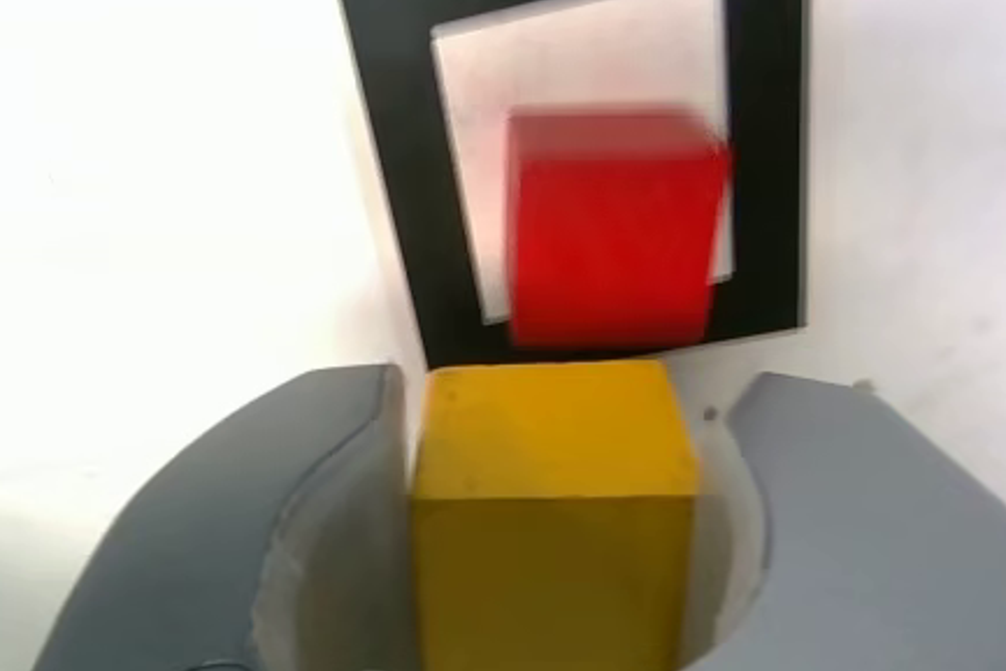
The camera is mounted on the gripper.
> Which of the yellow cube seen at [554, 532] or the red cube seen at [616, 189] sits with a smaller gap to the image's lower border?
The yellow cube.
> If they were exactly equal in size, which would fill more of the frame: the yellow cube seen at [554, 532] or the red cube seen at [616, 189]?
The yellow cube.
